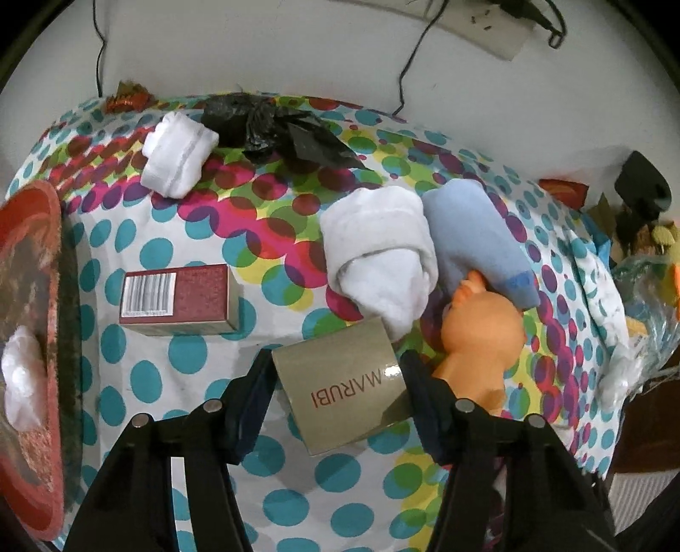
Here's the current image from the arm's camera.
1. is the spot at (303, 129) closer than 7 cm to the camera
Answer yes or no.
No
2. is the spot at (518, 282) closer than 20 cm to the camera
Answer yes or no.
Yes
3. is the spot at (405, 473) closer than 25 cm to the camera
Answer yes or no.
Yes
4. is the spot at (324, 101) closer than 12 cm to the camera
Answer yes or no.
No
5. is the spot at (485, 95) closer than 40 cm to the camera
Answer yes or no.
Yes
